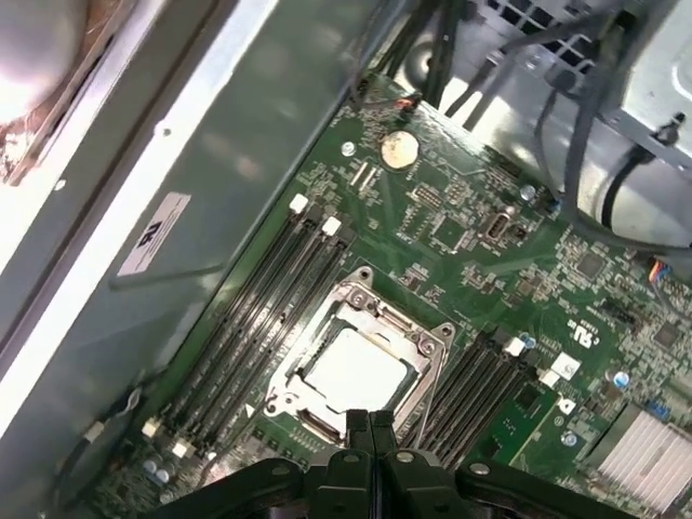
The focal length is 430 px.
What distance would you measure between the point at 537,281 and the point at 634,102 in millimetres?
109

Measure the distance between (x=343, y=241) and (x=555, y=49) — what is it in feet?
0.51

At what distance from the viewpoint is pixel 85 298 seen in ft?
0.31

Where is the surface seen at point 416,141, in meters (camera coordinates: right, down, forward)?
(0.039, -0.066, 0.229)

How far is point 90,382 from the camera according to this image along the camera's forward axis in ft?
0.54

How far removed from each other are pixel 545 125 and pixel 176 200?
0.21 meters

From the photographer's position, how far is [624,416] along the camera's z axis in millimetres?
236

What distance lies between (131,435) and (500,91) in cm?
29.4

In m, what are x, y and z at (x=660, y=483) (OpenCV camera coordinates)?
(0.174, 0.121, 0.233)

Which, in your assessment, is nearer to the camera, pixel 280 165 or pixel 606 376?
pixel 280 165

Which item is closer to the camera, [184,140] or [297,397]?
[184,140]

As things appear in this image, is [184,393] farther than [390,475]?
Yes

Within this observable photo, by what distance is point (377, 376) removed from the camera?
0.23m

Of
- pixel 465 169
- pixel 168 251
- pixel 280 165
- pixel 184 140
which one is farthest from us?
pixel 465 169

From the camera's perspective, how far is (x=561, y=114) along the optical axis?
0.24 meters

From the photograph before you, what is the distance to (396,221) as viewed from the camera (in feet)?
0.78

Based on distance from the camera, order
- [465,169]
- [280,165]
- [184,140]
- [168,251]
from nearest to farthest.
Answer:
[184,140] → [168,251] → [280,165] → [465,169]

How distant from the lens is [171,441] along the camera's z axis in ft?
0.77

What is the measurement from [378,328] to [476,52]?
0.17 m

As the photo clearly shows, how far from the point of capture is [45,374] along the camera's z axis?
0.322 feet

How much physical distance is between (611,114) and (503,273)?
10.1cm

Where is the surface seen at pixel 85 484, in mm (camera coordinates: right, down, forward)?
(-143, 123, 236)

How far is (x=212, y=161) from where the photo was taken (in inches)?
5.39
